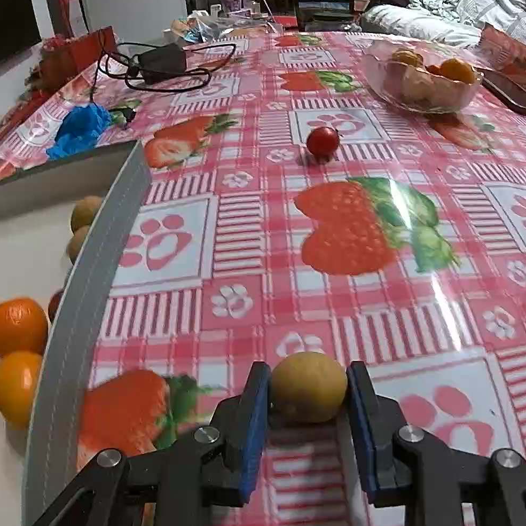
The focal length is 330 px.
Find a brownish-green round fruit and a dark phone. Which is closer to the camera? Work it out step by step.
Brownish-green round fruit: at (307, 385), depth ≈ 10.1 cm
Dark phone: at (515, 98), depth ≈ 31.6 cm
Compare the depths: 10.1 < 31.6
Closer: brownish-green round fruit
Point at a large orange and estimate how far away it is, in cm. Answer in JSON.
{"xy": [25, 325], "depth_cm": 10.9}
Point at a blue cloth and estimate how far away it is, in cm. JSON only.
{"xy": [81, 127], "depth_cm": 25.4}
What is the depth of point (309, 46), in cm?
43.0
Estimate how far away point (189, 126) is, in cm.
25.6
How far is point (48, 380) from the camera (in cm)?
9.3
